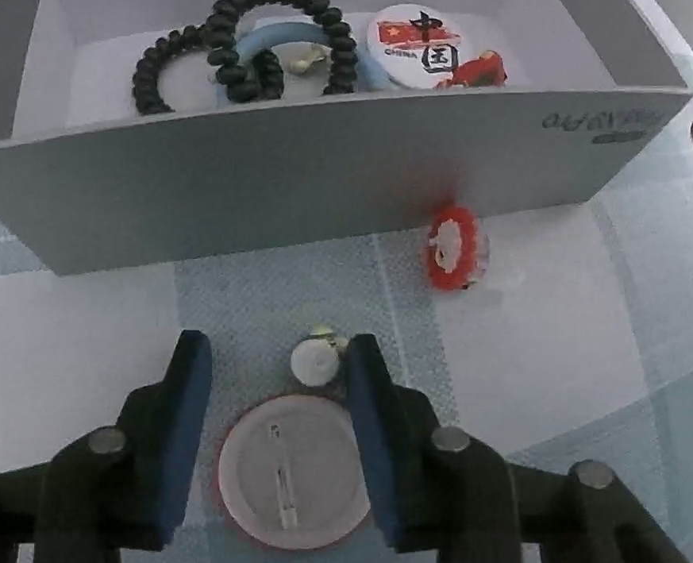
Question: Of the surface at [313, 185] and the surface at [452, 286], is the latter farther from the camera? (yes/no)
Answer: yes

Question: Quick one: depth of the surface at [58, 188]? Report lengths in cm.
Answer: 8.3

Question: What's the distance to the surface at [485, 201] from the camera position? Report lengths in cm.
Answer: 13.8

Question: distance from camera to the surface at [525, 12]? Report lengths in cm.
Answer: 16.3

